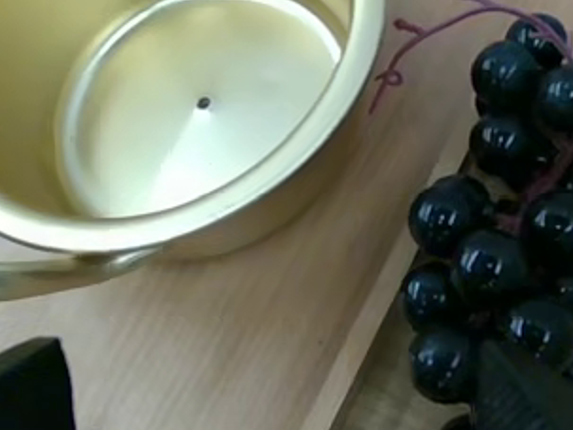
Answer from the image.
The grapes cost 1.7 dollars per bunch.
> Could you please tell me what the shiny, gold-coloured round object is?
It looks like a metal pot or pan.
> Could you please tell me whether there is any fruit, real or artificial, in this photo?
Yes, there is.
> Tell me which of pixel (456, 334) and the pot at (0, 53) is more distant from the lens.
pot at (0, 53)
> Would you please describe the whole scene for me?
A shiny gold-coloured metal pot sits at the upper left on a light wood-like surface. A bunch of glossy, dark grapes with a purplish stem lies on the right. Dark gripper parts are visible along the bottom edge.
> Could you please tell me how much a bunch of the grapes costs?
A bunch of the grapes costs 1.7 dollars.
